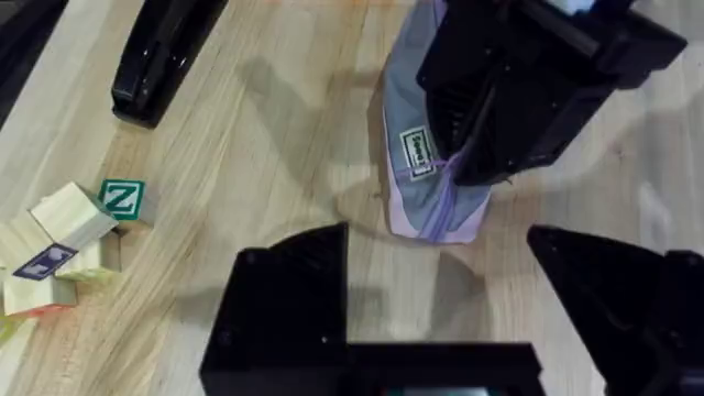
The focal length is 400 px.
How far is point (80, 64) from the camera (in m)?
0.348
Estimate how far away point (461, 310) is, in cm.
31.4
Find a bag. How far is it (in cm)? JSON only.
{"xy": [436, 208], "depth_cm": 27.7}
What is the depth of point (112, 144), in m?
0.329
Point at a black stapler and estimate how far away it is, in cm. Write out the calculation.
Pixel: (174, 23)
Edges: (131, 35), (188, 68)
Size in pixels = sqrt((188 - 131)^2 + (68 - 35)^2) = 66 px
Actual size: about 5.3 cm
Distance from the camera = focal length * actual size / size in pixels = 400 * 5.3 / 66 = 32.1 cm
